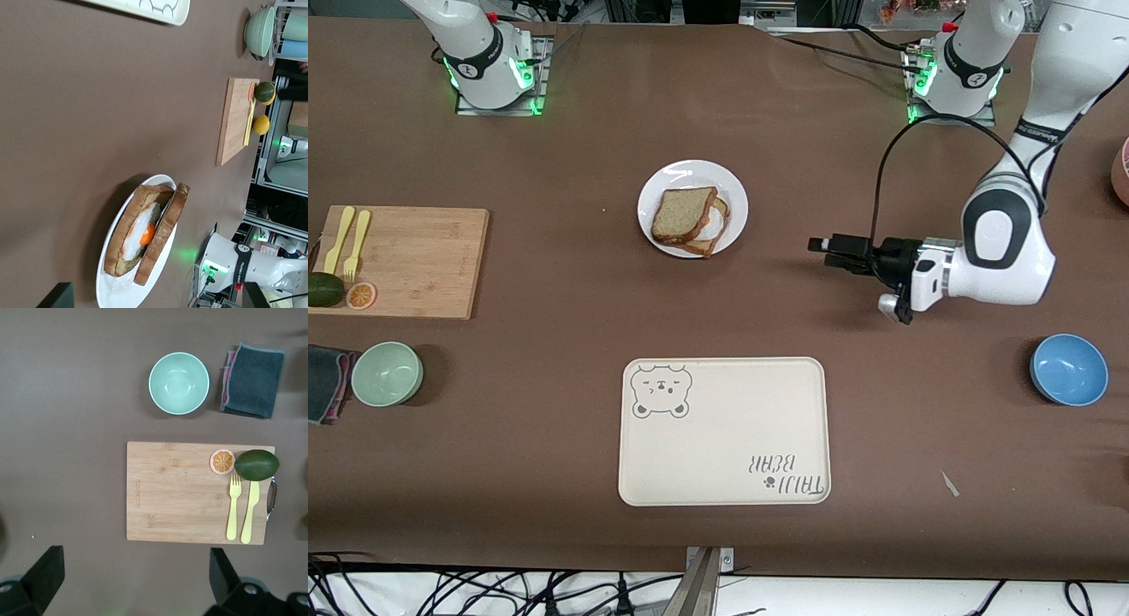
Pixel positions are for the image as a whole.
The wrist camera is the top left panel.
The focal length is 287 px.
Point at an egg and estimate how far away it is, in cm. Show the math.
Position in the image: (146, 234)
Edges: (127, 260), (156, 202)
Size in pixels = sqrt((156 - 127)^2 + (260 - 202)^2) = 65 px
Real size: about 8.8 cm
Depth = focal length * real size / size in pixels = 287 * 8.8 / 65 = 38.9 cm
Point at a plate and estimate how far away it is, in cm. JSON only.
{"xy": [116, 298], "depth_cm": 41.9}
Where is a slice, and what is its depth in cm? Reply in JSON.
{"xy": [163, 236], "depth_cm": 37.7}
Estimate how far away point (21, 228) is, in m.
0.26
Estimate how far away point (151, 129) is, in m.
0.44
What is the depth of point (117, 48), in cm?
32.2
